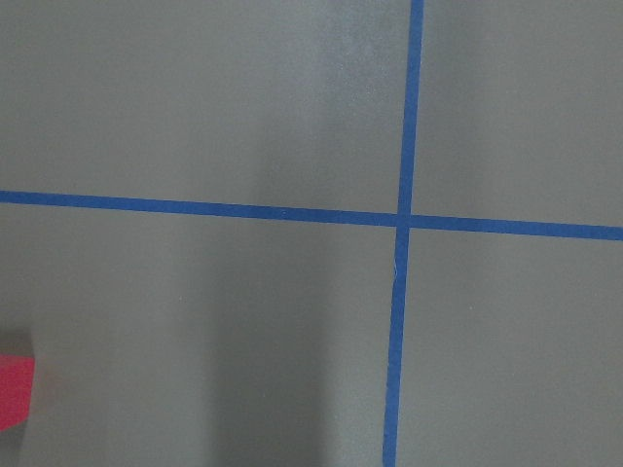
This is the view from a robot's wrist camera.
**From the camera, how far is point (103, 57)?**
Roughly 14.7 inches from the viewpoint.

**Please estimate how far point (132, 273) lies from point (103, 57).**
Roughly 7.2 inches in a straight line.

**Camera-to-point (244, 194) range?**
I'd say 14.1 inches.

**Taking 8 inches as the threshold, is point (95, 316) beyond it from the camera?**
Yes.

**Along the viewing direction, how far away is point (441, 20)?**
13.9 inches.

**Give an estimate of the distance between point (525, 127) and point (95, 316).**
~14.5 inches

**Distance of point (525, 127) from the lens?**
Roughly 13.5 inches from the viewpoint.

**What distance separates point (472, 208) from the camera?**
Looks like 13.5 inches.

